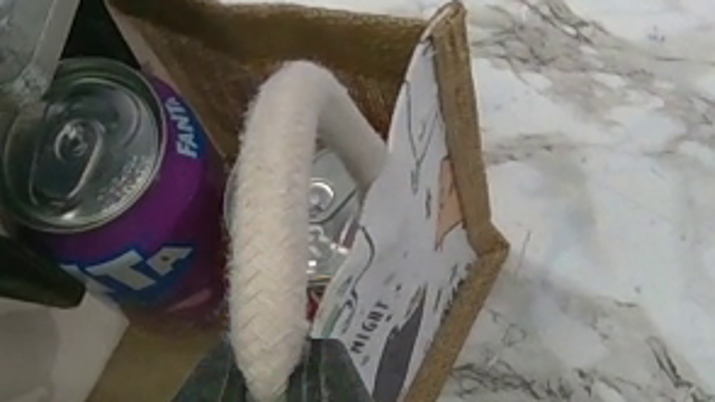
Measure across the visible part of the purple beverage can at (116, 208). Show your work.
Physical size ≈ 5.8 cm
Edge pixels: (72, 272), (187, 109)
Size in the image = √((187 − 72)² + (272 − 109)²) = 199 px
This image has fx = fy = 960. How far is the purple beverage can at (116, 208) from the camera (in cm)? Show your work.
Depth = focal length × physical size / size in the image = 960 × 5.8 / 199 = 28.0 cm
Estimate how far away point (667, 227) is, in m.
0.378
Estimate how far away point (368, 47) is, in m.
0.256
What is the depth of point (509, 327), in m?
0.374
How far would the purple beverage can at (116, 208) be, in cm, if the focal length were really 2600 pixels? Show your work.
Depth = focal length × physical size / size in the image = 2600 × 5.8 / 199 = 75.8 cm
